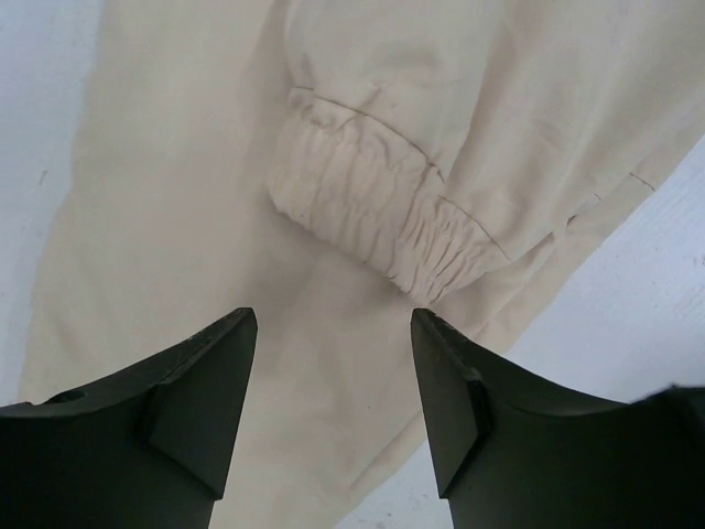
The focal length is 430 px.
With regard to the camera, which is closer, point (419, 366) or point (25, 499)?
point (25, 499)

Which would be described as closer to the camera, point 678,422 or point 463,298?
point 678,422

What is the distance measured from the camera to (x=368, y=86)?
0.476 feet

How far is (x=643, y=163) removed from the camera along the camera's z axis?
0.210m

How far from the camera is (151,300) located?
247 millimetres

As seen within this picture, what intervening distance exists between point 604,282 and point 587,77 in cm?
12.5

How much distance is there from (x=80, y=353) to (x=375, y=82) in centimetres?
24.0

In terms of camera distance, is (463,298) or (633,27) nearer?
(633,27)

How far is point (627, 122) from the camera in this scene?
7.28 inches

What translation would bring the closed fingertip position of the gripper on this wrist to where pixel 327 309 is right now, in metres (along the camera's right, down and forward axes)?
(-0.004, 0.004, 0.082)

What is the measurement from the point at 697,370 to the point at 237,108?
1.018ft

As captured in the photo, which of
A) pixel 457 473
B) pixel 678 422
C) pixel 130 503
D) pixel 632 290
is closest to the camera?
pixel 678 422

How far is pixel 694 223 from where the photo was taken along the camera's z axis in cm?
23.0

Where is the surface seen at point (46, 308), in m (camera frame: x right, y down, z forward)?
(-0.177, 0.022, 0.252)

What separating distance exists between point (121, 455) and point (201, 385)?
34 millimetres

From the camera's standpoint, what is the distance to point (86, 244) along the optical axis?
0.774 feet

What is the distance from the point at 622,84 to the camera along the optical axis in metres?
0.170

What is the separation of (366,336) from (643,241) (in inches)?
6.35

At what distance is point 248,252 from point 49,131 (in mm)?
118

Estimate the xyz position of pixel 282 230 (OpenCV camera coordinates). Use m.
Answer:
(-0.031, -0.020, 0.216)

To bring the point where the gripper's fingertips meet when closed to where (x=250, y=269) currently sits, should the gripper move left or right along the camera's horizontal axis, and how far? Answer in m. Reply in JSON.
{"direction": "left", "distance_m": 0.045}

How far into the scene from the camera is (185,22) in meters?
0.190

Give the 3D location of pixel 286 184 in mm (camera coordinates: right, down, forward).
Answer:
(-25, -37, 185)

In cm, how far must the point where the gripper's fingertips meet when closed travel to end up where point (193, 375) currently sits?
6.3

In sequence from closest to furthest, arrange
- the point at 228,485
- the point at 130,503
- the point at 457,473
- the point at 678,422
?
the point at 678,422 → the point at 130,503 → the point at 457,473 → the point at 228,485

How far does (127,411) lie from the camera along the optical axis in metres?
0.066

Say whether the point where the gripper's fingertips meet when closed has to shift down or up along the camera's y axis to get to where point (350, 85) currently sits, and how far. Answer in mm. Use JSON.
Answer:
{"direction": "up", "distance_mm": 80}
